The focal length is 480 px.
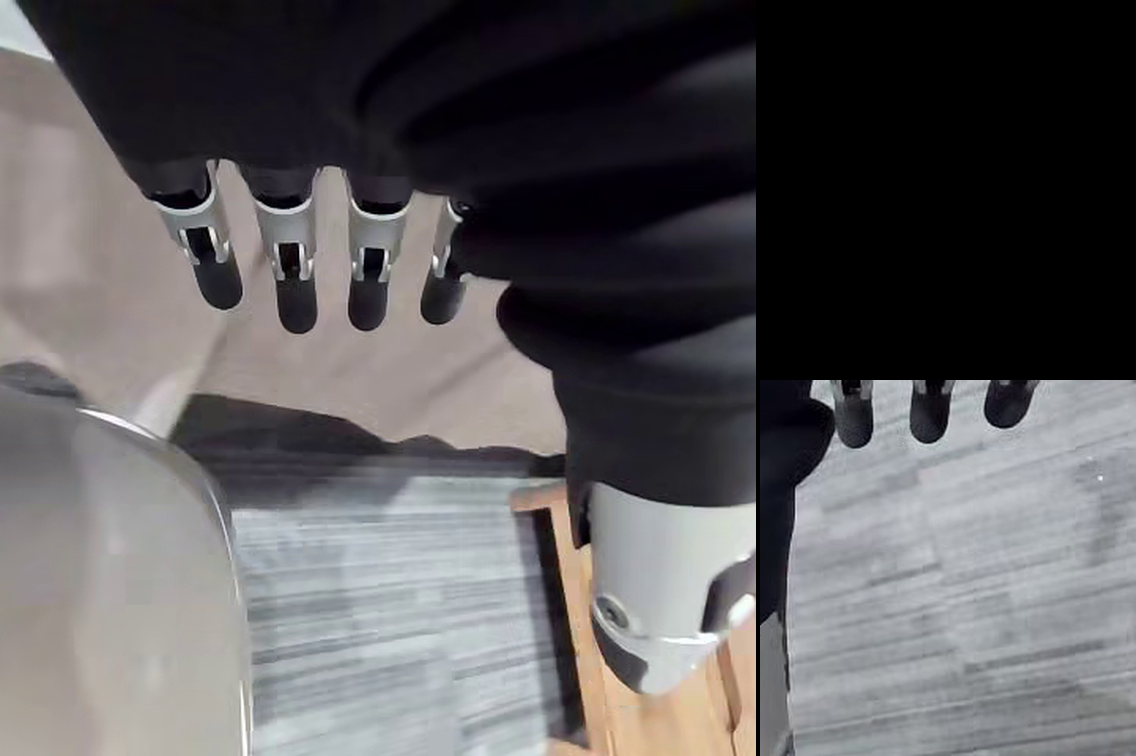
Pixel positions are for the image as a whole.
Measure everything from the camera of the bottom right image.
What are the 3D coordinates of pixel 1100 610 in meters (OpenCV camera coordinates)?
(0.170, 0.047, 0.599)

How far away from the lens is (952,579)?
25.34 inches

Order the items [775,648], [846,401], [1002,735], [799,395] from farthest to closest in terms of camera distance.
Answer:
[1002,735]
[846,401]
[775,648]
[799,395]

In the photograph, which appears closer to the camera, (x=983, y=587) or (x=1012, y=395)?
(x=1012, y=395)

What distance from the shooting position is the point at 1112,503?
624mm

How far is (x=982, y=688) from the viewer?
1.986 feet

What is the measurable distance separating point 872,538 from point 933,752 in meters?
0.291

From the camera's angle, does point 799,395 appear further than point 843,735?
No

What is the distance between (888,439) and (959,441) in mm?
112

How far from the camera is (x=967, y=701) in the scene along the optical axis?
0.605 m

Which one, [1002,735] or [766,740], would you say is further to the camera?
[1002,735]

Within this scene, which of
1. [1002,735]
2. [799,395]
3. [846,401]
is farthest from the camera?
[1002,735]

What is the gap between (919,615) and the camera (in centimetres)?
64.2

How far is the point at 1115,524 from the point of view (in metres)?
0.617

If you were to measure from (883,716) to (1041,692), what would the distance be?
0.637 feet

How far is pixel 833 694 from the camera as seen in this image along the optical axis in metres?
0.636

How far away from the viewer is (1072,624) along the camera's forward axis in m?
0.603

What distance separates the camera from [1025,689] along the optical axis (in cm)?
59.6

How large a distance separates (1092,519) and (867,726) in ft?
1.250

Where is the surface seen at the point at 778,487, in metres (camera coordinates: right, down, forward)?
(-0.022, -0.011, 0.060)

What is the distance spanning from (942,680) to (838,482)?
33.2 centimetres

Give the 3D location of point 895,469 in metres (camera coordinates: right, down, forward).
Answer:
(-0.077, -0.145, 0.704)

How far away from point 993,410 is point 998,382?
0.049 feet
